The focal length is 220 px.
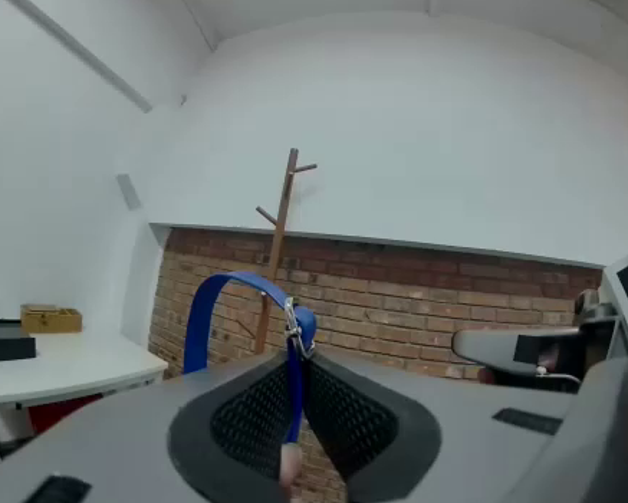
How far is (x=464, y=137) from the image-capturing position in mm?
753

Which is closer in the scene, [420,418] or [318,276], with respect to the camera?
[420,418]

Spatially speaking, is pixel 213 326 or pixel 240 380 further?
pixel 213 326

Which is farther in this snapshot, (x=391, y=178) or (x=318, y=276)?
(x=318, y=276)

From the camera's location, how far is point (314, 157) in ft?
2.887

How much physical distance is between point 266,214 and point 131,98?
3.956 ft

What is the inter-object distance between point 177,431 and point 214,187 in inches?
42.98

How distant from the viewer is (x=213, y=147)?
1030 mm

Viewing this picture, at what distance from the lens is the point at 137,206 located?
1020 mm

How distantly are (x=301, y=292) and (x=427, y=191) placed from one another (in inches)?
25.71

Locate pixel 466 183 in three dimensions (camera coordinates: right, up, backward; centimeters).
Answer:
(58.5, 25.7, -72.2)

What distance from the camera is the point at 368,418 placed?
2.52 inches

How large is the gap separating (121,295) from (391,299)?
54.27 inches

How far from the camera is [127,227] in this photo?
1006 millimetres

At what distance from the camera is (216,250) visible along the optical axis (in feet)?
3.535

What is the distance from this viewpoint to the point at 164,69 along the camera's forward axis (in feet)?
3.264

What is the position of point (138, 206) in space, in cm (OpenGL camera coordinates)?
(-101.4, 26.1, -102.1)

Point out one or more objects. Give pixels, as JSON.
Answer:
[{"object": "blue strap", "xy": [201, 312]}]
